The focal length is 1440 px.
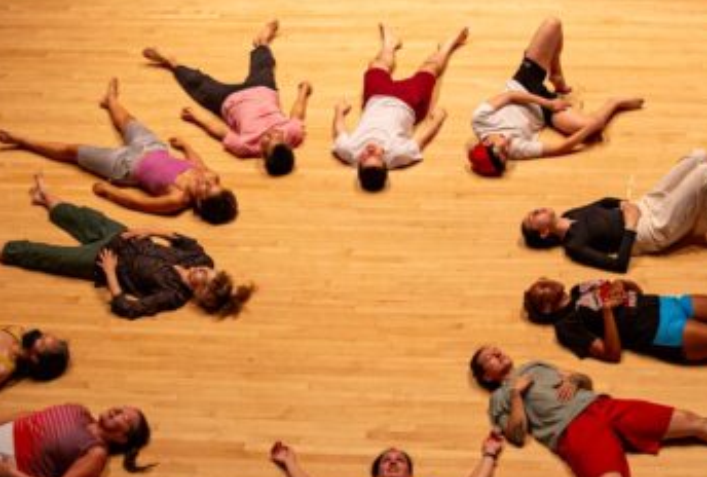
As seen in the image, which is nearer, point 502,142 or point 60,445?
point 60,445

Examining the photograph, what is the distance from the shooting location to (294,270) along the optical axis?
5.99 m

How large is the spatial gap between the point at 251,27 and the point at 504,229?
2088 mm

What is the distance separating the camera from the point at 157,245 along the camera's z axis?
591 centimetres

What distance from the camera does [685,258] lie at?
5.95 meters

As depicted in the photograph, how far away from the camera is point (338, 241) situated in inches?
242

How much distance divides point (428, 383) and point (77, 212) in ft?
5.82

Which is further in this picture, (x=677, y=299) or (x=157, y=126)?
(x=157, y=126)

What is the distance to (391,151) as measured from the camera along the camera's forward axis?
6.49 metres

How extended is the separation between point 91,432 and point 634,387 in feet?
6.54

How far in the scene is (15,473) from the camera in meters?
4.88

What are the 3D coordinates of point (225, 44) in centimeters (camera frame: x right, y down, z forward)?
(-66, -100, 739)

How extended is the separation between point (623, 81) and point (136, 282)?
2671 mm

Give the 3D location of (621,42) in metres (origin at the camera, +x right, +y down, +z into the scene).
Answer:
(1.35, -0.99, 7.31)

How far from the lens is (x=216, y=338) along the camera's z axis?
5663mm

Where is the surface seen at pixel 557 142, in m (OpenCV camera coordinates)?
(0.93, -0.43, 6.59)

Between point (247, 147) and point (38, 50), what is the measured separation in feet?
4.96

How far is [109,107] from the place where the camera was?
22.5 feet

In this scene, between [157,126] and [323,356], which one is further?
[157,126]

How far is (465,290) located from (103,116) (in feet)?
7.00

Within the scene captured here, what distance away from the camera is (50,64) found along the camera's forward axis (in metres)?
7.29
